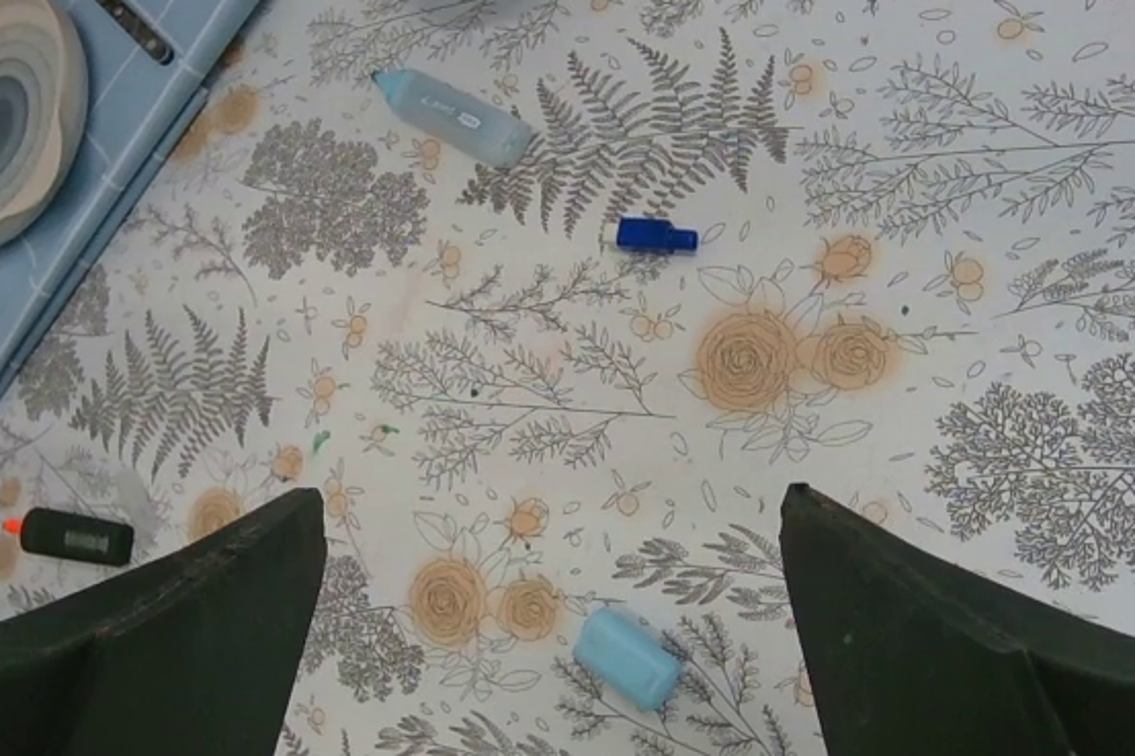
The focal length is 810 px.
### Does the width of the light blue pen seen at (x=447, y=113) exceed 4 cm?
No.

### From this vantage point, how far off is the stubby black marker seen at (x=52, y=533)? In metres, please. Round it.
The stubby black marker seen at (x=52, y=533) sits about 0.45 m away.

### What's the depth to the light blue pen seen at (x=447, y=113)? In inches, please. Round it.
Around 15 in.

